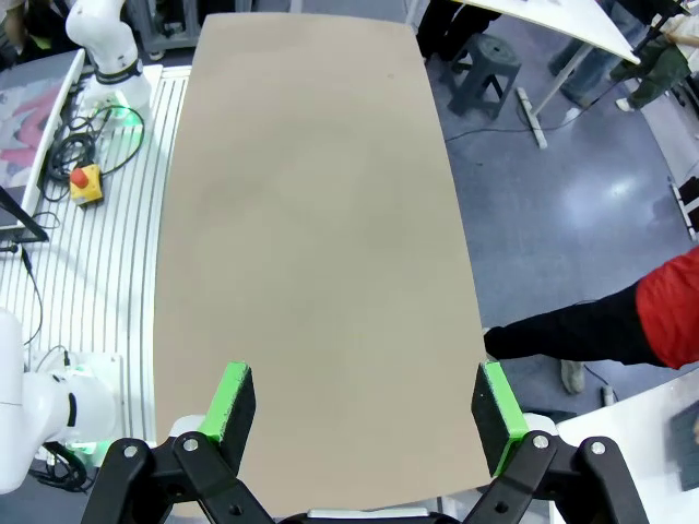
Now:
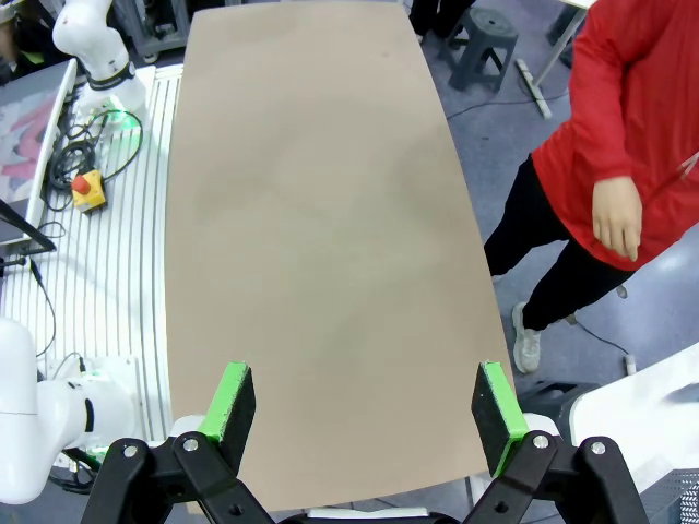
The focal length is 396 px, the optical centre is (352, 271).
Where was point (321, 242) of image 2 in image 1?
[315, 257]
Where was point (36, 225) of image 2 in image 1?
[31, 213]
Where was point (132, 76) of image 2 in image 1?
[139, 74]
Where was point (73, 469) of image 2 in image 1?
[51, 463]
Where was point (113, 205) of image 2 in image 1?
[109, 201]
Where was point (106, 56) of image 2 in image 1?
[116, 50]
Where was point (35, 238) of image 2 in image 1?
[29, 227]
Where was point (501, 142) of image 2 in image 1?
[495, 169]
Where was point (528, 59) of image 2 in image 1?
[528, 88]
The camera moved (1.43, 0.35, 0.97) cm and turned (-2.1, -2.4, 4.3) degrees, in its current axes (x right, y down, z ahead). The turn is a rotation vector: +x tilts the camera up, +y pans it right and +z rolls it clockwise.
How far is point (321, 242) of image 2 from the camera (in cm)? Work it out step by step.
Same point in image 1: (315, 257)
Lens distortion: small
Corrected for the turn = (315, 257) rotated by (2.1, 2.4, -4.3) degrees = (330, 245)
Disparity in x = 330 - 321 = 9 px, too small to triangulate
Estimated depth ≈ 70.9 cm
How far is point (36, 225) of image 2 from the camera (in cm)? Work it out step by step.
Same point in image 1: (31, 213)
Lens distortion: too large to triangulate
Estimated depth ≈ 75.1 cm
